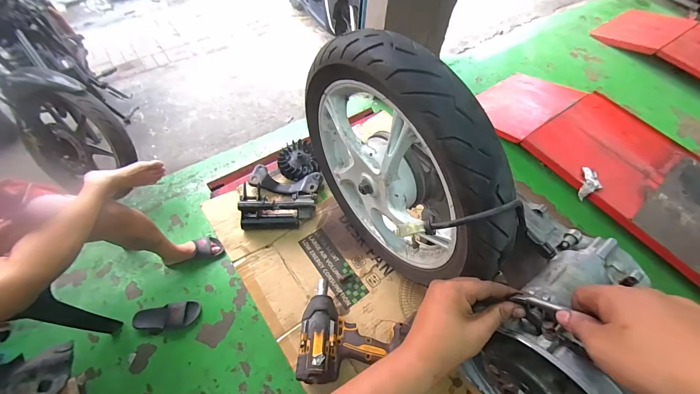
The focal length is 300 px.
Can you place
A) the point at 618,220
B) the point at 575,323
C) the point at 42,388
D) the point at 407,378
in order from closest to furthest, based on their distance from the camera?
the point at 575,323 → the point at 407,378 → the point at 42,388 → the point at 618,220

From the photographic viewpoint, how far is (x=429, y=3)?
175.9 cm

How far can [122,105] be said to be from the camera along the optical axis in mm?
2227

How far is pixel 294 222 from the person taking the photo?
31.01 inches

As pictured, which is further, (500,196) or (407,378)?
(500,196)

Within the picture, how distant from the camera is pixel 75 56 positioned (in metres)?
1.933

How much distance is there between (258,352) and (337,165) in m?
0.973

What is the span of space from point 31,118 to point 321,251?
1.607 metres

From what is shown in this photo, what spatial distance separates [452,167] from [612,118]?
2170mm

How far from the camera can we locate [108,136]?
4.232 ft

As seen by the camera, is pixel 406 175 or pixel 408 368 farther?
pixel 406 175

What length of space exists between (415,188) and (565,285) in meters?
0.255

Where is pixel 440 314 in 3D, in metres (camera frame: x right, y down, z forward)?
(0.100, 0.130, 0.337)

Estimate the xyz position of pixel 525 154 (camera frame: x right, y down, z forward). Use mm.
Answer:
(1035, -249, 1792)

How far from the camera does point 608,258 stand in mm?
376

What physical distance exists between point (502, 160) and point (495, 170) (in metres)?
0.017

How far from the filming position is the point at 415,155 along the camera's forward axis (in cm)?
51.2

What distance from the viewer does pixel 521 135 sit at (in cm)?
179.2

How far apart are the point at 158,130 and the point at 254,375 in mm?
1831

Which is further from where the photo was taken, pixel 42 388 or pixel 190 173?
pixel 190 173

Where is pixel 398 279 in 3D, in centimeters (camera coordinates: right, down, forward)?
(11.5, 19.8, 73.0)

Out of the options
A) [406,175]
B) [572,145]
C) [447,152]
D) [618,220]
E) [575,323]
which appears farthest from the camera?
[572,145]

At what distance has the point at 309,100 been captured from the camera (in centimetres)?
61.4
